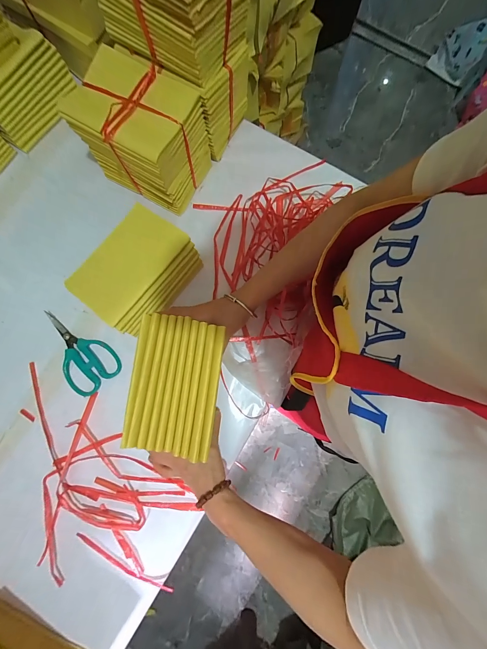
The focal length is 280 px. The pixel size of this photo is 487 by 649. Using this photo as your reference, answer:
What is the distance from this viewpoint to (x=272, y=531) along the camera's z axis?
32.0cm

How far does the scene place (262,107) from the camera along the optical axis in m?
1.017

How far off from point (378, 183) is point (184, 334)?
28.4 cm

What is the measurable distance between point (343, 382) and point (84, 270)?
0.378 meters

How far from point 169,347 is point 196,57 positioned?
14.05 inches

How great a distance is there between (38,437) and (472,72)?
264.2cm

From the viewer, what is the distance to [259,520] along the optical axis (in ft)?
1.081

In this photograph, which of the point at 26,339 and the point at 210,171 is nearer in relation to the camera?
the point at 26,339

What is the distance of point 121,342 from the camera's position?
1.520ft

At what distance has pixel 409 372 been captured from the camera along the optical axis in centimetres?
17.7

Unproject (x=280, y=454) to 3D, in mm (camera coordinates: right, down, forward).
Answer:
(169, 593, 1264)

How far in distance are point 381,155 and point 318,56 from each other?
77.6cm

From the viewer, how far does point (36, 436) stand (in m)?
0.434

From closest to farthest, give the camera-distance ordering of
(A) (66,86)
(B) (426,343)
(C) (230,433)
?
(B) (426,343)
(C) (230,433)
(A) (66,86)

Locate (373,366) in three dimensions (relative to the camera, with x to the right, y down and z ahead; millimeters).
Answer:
(90, 29, 192)

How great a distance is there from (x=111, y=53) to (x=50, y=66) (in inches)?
6.94

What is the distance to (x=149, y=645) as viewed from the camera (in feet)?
3.683

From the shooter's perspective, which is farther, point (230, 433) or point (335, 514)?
point (335, 514)

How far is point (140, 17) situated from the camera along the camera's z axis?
338mm

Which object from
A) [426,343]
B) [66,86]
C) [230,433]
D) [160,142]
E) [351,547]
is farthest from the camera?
[351,547]

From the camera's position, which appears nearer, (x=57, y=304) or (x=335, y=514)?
(x=57, y=304)

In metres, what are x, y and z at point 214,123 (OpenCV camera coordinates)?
(-0.046, -0.318, 0.438)

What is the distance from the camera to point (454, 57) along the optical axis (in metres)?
1.628
